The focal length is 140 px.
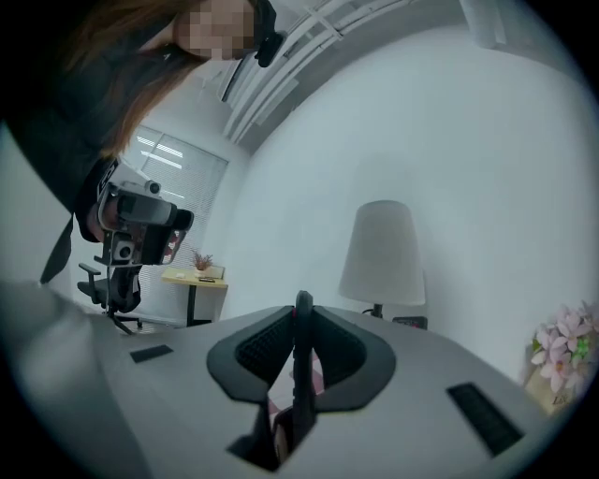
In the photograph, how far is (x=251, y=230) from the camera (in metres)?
1.091

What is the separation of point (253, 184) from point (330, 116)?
40.76 inches

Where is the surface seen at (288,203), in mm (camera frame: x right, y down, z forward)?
(-73, -189, 772)

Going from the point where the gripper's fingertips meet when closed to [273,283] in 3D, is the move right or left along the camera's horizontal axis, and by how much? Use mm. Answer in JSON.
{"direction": "left", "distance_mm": 133}

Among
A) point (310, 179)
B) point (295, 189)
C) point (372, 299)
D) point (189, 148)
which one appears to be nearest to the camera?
point (372, 299)

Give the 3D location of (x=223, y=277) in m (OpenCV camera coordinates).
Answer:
(-0.872, 0.445, 1.426)

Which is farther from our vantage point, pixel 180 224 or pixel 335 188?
pixel 335 188

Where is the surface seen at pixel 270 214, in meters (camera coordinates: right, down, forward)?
(-0.200, -0.147, 0.901)

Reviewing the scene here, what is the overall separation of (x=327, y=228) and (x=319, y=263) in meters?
0.130

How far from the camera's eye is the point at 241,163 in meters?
1.900

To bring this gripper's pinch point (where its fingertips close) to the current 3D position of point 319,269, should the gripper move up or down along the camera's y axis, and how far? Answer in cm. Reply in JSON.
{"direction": "down", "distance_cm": 6.2}

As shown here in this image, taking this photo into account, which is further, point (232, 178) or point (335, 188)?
point (232, 178)

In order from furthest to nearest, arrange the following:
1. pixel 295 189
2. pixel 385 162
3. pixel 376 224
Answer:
pixel 295 189 → pixel 385 162 → pixel 376 224

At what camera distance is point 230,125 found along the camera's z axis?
60.72 inches

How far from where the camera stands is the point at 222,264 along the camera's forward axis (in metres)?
1.600

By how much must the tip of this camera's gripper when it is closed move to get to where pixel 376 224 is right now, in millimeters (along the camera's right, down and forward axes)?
(134, -74, 117)

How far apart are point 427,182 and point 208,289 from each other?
6.639ft

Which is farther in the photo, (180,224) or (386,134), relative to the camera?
(386,134)

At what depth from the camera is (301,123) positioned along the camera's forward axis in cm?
98.3

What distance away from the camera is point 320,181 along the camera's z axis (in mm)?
615

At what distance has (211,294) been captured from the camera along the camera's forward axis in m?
1.481

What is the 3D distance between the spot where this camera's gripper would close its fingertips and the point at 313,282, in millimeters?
411

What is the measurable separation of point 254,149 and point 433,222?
8.174ft

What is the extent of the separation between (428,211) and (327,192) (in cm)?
37.5

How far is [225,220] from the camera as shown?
1736 millimetres

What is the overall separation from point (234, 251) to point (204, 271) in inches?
17.15

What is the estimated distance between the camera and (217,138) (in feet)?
5.515
